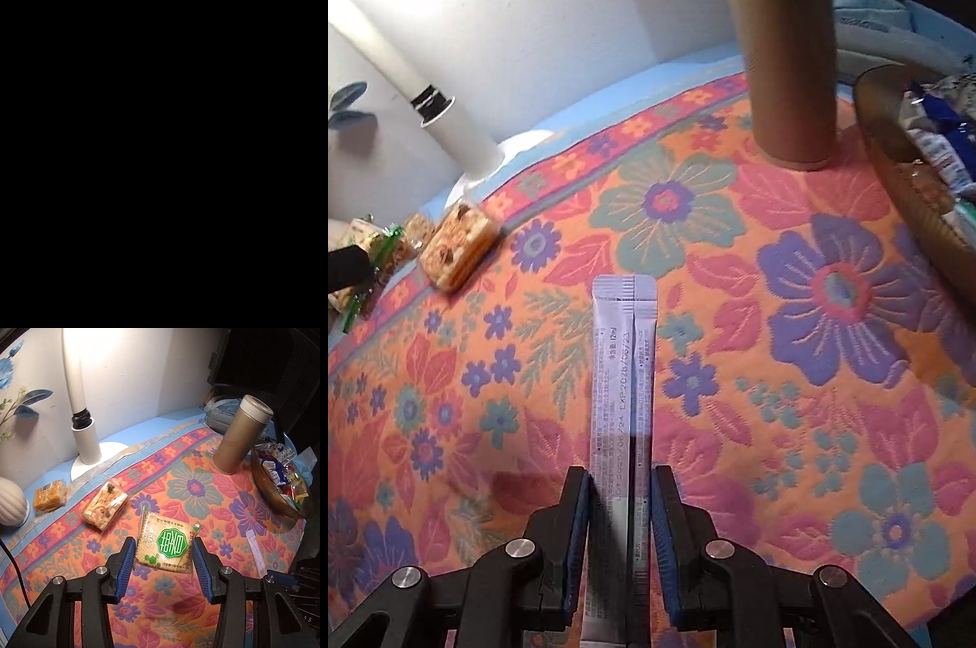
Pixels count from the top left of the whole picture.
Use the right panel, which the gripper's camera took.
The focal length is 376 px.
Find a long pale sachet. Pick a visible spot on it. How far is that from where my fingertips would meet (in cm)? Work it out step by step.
Where the fingertips would meet: pixel (618, 484), depth ≈ 12.9 cm
Long pale sachet: pixel (622, 401), depth ≈ 12.2 cm
Ahead = object depth - fingertip depth = 12.2 - 12.9 = -0.7 cm
Right of the fingertips ≈ 0.2 cm
Down from the fingertips ≈ -3.0 cm
Total distance = sqrt(ahead^2 + right^2 + down^2) = sqrt((-0.7)^2 + 0.2^2 + (-3.0)^2) = 3.1 cm
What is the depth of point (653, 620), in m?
0.179
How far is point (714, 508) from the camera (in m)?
0.190
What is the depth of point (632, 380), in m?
0.123
